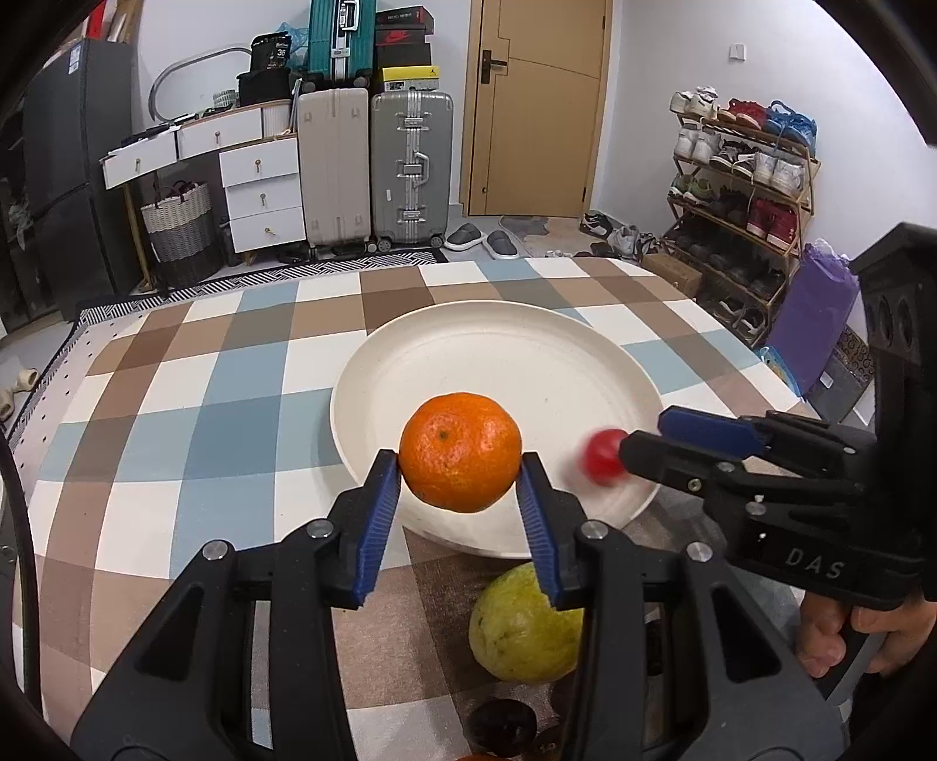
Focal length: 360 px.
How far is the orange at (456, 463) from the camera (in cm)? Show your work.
Actual span ≈ 4.1 cm
Endpoints: (445, 510), (474, 394)
Span in the image = √((474 - 445)² + (510 - 394)²) = 120 px
Distance = focal length × actual span / span in the image = 360 × 4.1 / 120 = 12.3 cm
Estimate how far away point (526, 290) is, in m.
0.40
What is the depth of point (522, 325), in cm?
31.4
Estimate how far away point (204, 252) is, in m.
1.58
